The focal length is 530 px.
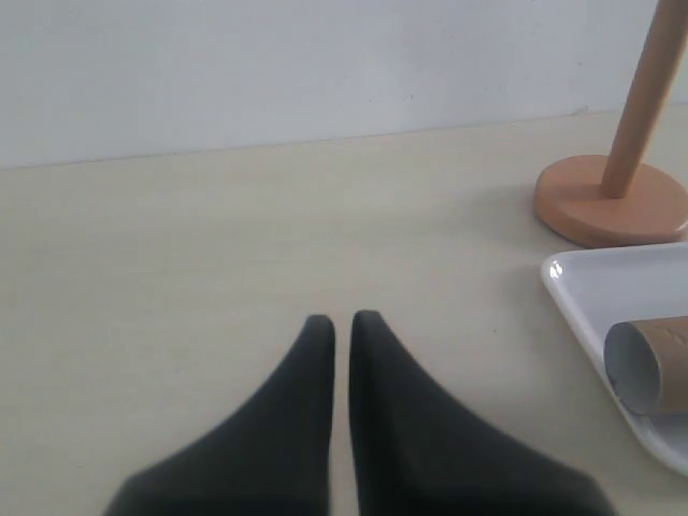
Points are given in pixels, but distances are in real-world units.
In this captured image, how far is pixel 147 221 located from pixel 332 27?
0.300 metres

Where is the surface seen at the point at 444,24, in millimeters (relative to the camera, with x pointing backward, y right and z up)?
(-619, 119, 244)

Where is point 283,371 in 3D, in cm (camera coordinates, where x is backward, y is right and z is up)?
(-8.6, -1.0, -2.2)

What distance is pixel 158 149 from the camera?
0.670 metres

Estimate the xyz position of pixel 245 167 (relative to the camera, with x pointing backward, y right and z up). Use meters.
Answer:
(-0.632, -0.115, 0.080)

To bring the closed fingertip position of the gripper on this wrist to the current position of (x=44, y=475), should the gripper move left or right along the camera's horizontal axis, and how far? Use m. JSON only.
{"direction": "left", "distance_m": 0.169}

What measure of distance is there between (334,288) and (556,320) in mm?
165

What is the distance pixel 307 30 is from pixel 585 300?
16.40 inches

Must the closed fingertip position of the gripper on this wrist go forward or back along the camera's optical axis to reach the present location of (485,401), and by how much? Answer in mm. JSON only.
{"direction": "forward", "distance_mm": 202}

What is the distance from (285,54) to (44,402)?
1.438ft

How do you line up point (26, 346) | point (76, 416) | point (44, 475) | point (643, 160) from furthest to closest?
point (643, 160) → point (26, 346) → point (76, 416) → point (44, 475)

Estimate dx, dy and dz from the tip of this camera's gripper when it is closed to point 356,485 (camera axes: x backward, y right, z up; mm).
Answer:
(-166, 6, -103)

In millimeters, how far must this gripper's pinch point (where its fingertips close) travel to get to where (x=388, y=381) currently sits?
37

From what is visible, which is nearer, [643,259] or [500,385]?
[500,385]

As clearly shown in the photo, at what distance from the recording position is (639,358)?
0.280 metres

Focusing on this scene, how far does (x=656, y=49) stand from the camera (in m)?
0.403

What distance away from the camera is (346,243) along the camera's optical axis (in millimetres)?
479

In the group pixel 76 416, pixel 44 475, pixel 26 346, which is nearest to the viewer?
pixel 44 475

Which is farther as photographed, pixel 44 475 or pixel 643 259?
pixel 643 259

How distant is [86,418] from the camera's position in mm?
333

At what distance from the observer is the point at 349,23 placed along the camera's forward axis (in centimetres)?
60.7

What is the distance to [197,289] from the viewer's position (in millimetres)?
436

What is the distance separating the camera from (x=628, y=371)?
29.2 cm

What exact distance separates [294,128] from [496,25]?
27.0 centimetres

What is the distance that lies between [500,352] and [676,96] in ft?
1.765

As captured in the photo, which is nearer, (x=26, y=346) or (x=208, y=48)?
(x=26, y=346)

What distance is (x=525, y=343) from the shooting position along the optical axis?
0.359 m
